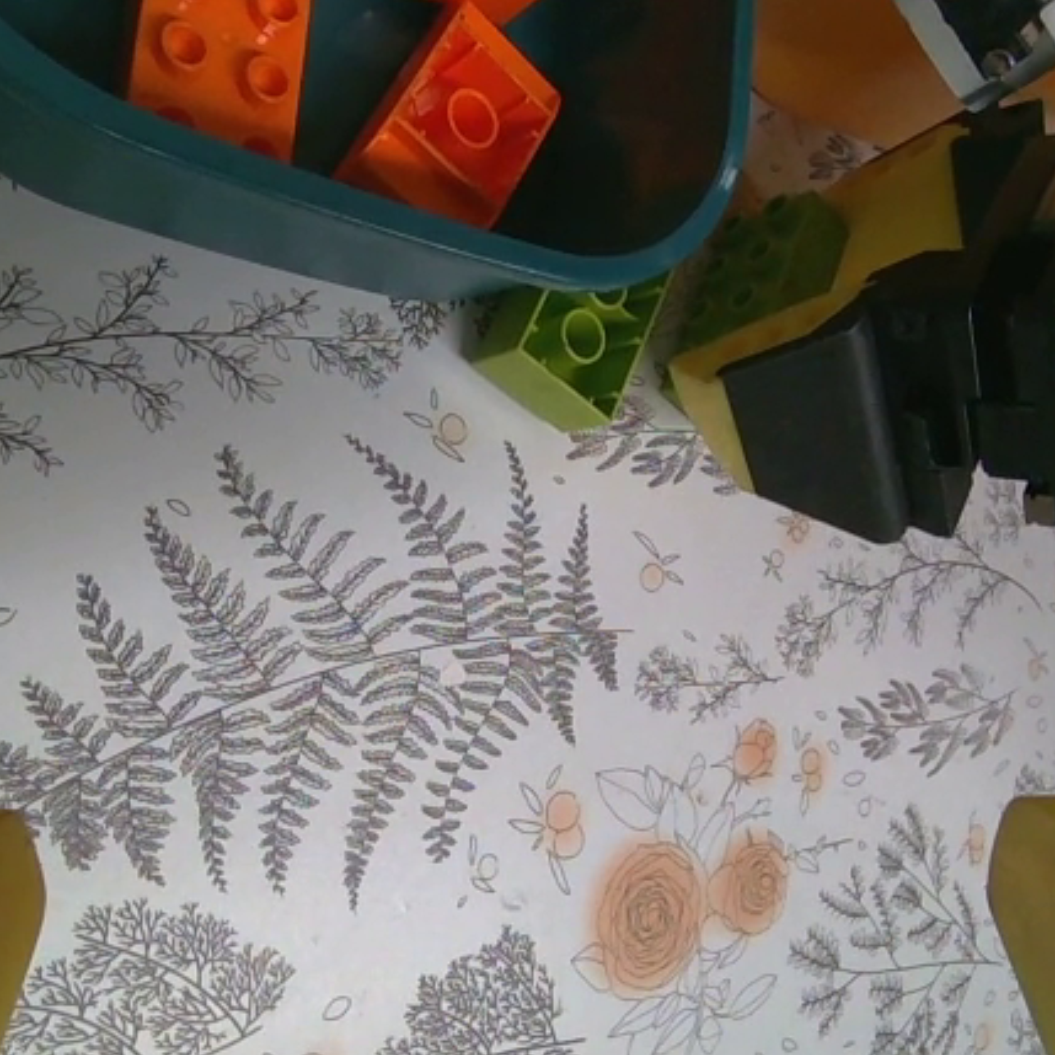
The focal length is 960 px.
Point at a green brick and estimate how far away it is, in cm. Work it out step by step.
Pixel: (561, 352)
Endpoints: (499, 307), (636, 362)
Span in the image = √((636 − 499)² + (362 − 307)²) = 148 px
True span ≈ 3.6 cm
Distance = focal length × true span / span in the image = 960 × 3.6 / 148 = 23.4 cm
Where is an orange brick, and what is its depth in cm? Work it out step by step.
Pixel: (463, 124)
Endpoints: (394, 84), (524, 168)
Span in the image = √((524 − 394)² + (168 − 84)²) = 155 px
True span ≈ 3.3 cm
Distance = focal length × true span / span in the image = 960 × 3.3 / 155 = 20.4 cm
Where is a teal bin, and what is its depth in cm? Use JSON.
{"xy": [675, 28], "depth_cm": 21.2}
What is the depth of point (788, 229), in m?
0.264
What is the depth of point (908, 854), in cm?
32.2
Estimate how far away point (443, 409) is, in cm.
22.9
